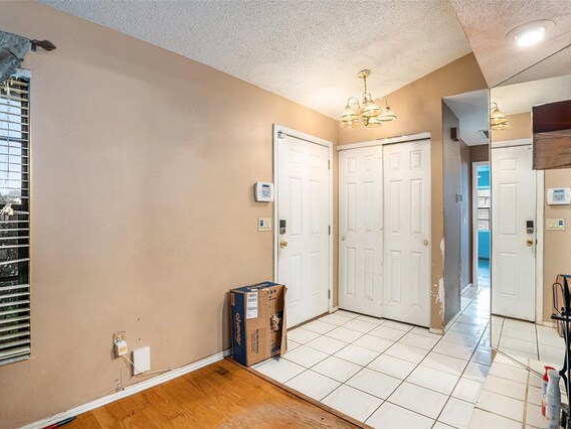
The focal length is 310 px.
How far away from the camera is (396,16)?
228cm

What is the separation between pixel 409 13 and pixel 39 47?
2.44m

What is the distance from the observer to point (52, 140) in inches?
71.7

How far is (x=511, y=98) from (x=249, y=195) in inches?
88.9

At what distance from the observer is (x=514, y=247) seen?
2.36 m

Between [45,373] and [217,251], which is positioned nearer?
[45,373]

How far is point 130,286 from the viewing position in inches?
83.6

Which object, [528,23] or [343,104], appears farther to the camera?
[343,104]

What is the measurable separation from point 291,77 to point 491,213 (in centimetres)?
213

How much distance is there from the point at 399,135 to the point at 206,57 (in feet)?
7.13

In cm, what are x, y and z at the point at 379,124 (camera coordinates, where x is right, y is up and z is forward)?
(96, 91, 311)

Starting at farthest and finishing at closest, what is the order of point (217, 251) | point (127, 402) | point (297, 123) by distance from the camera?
point (297, 123) → point (217, 251) → point (127, 402)

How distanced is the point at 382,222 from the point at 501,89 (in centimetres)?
169

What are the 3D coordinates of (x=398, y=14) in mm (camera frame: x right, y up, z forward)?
(837, 1474, 2262)

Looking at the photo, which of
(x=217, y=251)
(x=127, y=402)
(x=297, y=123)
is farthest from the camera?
(x=297, y=123)

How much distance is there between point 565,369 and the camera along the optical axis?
1.55m

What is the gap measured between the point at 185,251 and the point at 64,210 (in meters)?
0.84

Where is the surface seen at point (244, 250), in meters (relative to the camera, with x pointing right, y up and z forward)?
(-0.38, -0.33, 2.87)

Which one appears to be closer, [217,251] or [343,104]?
[217,251]

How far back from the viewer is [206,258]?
2.57 m

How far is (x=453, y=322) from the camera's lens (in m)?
3.47

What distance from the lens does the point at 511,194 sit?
2.36m

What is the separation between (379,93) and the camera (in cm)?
354
